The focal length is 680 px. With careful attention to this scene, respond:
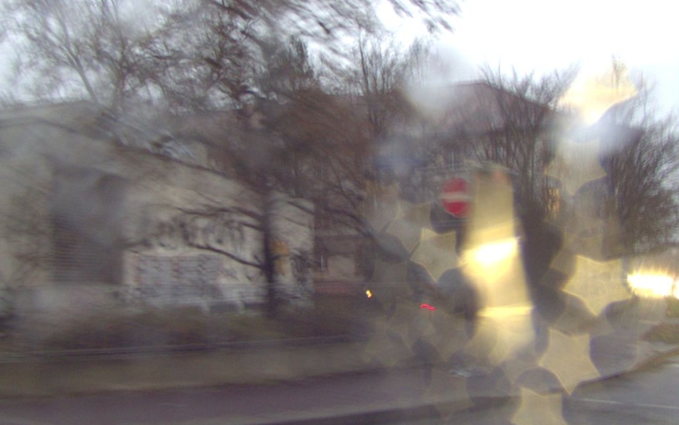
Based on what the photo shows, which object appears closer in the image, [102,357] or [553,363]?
[102,357]

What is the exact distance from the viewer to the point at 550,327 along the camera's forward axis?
54.5 feet

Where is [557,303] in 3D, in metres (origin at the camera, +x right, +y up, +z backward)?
(5.62, -2.29, -17.84)

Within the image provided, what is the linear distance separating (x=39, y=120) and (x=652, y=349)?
1455 cm

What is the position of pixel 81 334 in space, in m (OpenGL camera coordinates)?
(-3.33, -1.51, -8.39)

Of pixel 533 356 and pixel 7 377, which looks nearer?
pixel 7 377

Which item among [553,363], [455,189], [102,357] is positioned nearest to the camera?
[102,357]

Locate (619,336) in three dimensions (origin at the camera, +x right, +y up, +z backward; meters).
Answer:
(6.84, -2.94, -16.92)

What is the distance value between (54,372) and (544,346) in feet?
34.3

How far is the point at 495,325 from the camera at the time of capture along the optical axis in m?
13.4

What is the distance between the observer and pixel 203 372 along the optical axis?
8.72m

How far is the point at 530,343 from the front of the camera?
1495 cm

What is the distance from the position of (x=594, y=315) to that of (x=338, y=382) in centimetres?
1555

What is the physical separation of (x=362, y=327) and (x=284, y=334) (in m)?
2.36

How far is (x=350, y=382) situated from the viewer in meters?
9.25

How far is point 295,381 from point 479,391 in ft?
8.16

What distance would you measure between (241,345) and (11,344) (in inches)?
116

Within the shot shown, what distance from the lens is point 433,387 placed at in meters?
9.17

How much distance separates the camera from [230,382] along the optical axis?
887cm

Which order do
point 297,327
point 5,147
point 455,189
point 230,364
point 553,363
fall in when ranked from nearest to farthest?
point 230,364
point 297,327
point 455,189
point 553,363
point 5,147

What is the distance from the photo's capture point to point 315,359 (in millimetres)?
9830

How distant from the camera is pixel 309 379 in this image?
9453 mm
